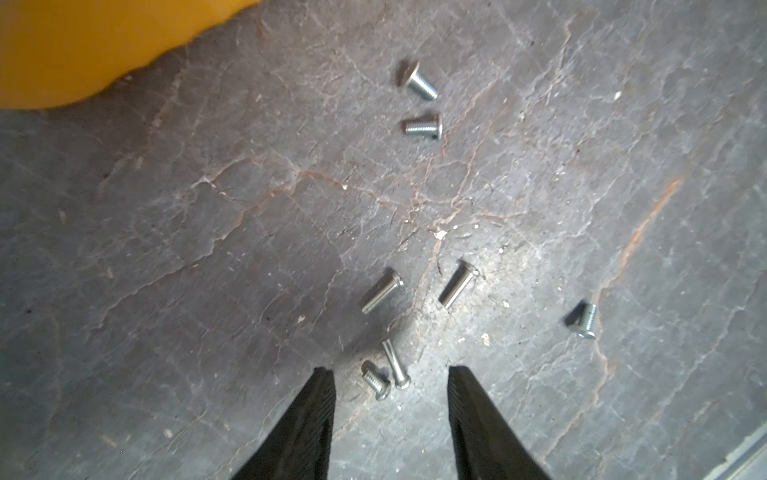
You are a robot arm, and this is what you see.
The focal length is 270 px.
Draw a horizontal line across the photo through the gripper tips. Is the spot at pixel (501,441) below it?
yes
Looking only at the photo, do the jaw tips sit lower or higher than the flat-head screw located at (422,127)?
lower
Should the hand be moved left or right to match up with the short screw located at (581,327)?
right
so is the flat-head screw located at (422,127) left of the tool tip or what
no
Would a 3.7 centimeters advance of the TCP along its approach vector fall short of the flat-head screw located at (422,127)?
yes
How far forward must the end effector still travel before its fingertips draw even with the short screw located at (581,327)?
4.0 centimeters
